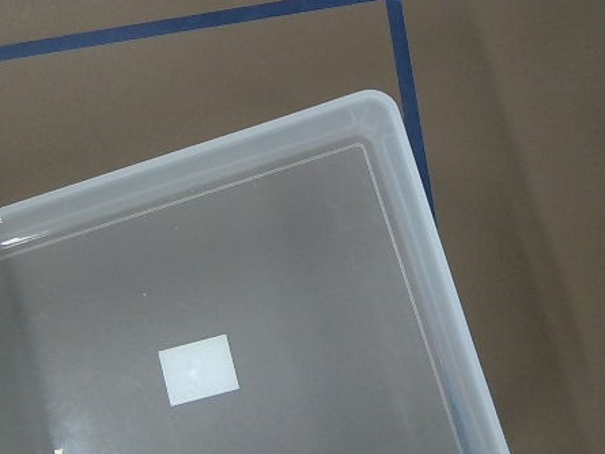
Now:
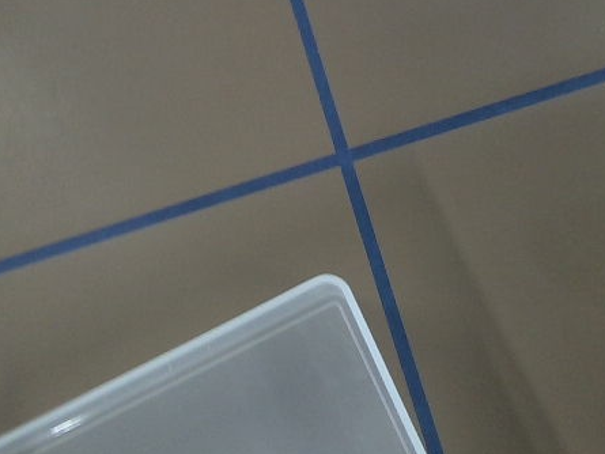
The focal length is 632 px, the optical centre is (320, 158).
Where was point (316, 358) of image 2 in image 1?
[329, 200]
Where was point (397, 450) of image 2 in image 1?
[402, 306]
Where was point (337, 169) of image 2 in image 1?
[382, 2]
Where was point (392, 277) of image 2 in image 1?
[424, 128]
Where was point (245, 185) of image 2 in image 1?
[277, 4]
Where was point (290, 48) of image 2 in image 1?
out of view
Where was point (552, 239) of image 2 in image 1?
[604, 112]
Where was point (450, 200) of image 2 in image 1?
[501, 54]
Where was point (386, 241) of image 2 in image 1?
[424, 88]
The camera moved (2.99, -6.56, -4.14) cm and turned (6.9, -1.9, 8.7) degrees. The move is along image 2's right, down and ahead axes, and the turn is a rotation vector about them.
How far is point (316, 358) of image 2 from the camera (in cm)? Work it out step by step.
Match in image 1: (329, 200)
Lens distortion: small
Without the rotation = (329, 200) rotated by (-6.9, 1.9, -8.7) degrees = (362, 274)
Disparity in y = 274 - 358 = -84 px
Pixels from centre = 274 - 158 = 116 px
Depth = (focal length * move down - pixels from centre * move ahead) / disparity = (632 * (-6.56) - 116 * (-4.14)) / (-84) = (-4145.92 - (-480.24)) / (-84) = -3665.68 / (-84) = 43.6 cm
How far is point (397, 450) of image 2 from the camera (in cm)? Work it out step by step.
Match in image 1: (402, 306)
Lens distortion: small
Without the rotation = (402, 306) rotated by (-6.9, 1.9, -8.7) degrees = (455, 373)
Disparity in y = 373 - 450 = -77 px
Pixels from centre = 373 - 158 = 215 px
Depth = (focal length * move down - pixels from centre * move ahead) / disparity = (632 * (-6.56) - 215 * (-4.14)) / (-77) = (-4145.92 - (-890.1)) / (-77) = -3255.82 / (-77) = 42.3 cm
